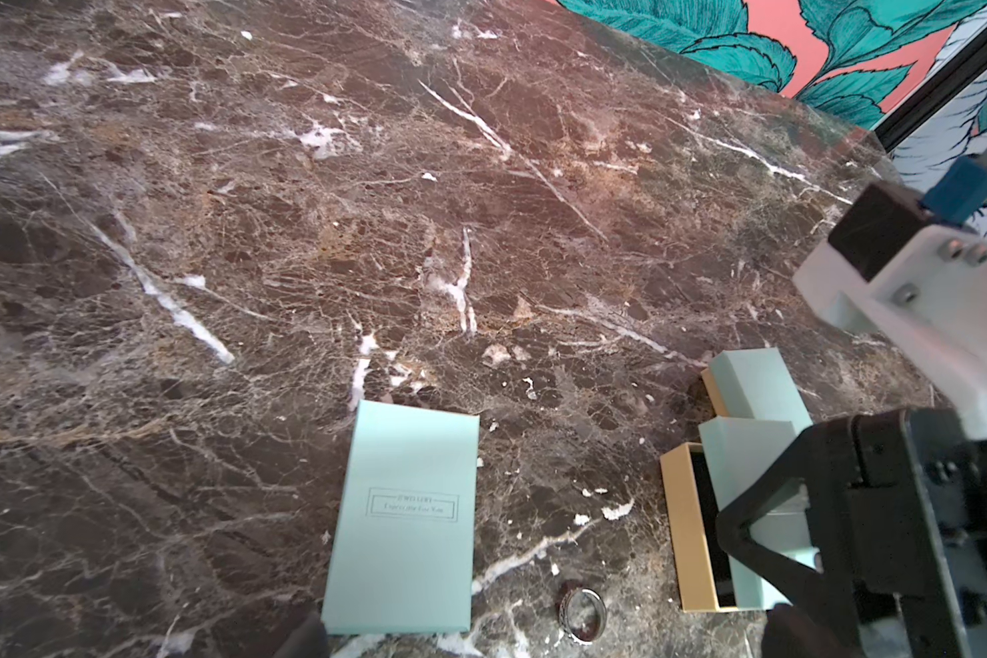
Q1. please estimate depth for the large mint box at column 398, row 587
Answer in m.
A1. 0.162 m

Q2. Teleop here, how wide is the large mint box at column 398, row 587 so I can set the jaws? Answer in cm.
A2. 4.9 cm

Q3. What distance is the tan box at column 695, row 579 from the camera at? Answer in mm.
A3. 225 mm

